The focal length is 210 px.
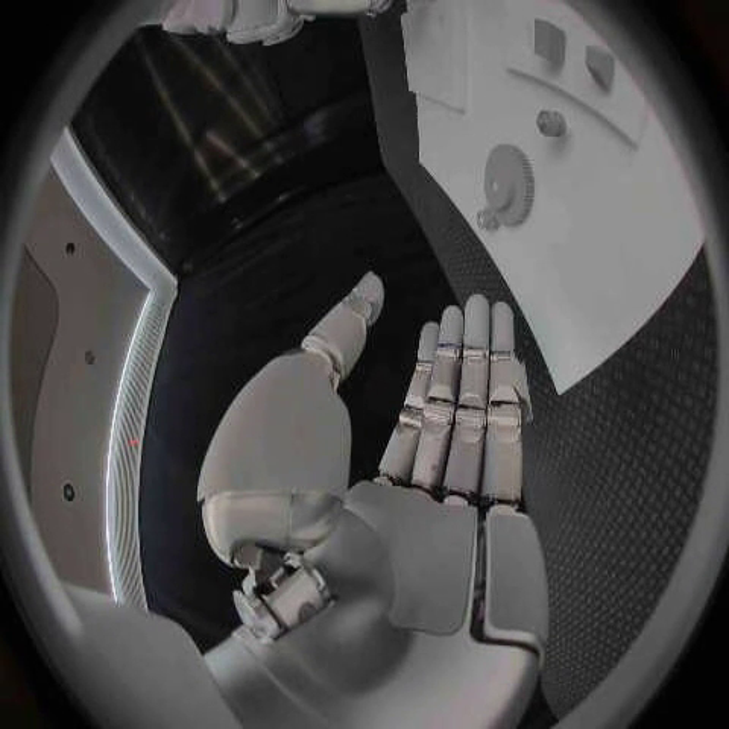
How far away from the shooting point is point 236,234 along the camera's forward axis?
1.269 meters

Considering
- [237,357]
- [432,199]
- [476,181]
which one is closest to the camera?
[476,181]

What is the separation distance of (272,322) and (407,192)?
734mm

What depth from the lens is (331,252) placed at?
93.0 cm

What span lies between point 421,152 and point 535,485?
1.478 feet

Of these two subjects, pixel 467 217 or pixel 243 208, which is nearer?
pixel 467 217

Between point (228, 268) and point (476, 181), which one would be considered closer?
point (476, 181)

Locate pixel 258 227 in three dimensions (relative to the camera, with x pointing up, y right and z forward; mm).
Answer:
(800, -788, 1246)

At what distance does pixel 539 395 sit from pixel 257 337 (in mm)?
993

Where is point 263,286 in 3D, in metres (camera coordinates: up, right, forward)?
(0.338, -0.563, 1.002)

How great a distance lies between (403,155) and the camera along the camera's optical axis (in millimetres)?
368

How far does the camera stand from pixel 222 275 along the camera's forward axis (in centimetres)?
113.7

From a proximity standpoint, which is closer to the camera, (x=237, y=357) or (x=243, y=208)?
(x=237, y=357)

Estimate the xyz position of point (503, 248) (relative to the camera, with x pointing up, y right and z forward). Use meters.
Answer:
(0.098, 0.146, 0.175)

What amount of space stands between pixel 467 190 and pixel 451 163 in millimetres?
44

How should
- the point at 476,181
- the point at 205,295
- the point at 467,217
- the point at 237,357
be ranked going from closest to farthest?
the point at 476,181 → the point at 467,217 → the point at 237,357 → the point at 205,295

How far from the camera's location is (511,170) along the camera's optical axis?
113mm

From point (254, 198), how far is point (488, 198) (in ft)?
5.324

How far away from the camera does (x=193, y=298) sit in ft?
3.707

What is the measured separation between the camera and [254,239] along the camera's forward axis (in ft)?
3.952

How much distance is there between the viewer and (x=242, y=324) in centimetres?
93.1

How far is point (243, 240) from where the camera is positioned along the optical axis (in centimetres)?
123.4

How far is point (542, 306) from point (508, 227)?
0.072m
